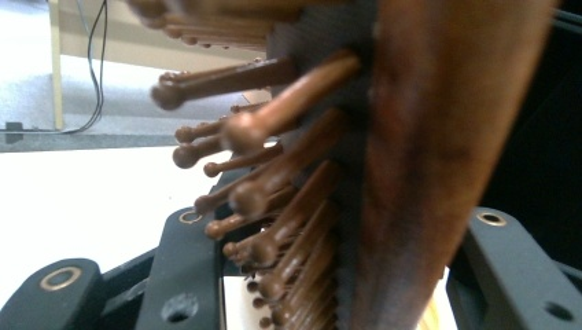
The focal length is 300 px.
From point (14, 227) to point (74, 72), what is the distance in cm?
128.7

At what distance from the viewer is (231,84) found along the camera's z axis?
0.06m

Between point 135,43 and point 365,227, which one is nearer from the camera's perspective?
point 365,227

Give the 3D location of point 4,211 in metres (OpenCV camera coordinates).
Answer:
(-0.199, 0.032, 0.206)

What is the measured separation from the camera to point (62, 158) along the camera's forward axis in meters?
0.28

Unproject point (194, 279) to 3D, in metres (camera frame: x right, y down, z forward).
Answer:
(-0.020, 0.023, 0.061)

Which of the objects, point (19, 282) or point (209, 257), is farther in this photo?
point (19, 282)

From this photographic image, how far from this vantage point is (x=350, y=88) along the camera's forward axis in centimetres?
5.1

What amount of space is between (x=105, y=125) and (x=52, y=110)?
0.768 ft

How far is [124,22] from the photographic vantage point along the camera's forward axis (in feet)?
3.74

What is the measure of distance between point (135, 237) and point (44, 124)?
1.43 m

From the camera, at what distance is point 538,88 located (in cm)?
89.6

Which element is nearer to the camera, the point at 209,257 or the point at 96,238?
the point at 209,257

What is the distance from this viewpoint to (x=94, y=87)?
125.8 centimetres

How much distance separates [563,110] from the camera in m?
0.86

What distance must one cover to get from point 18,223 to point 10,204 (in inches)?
1.17

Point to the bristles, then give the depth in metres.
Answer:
[275,171], 0.053 metres

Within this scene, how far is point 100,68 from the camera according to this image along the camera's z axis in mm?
1219
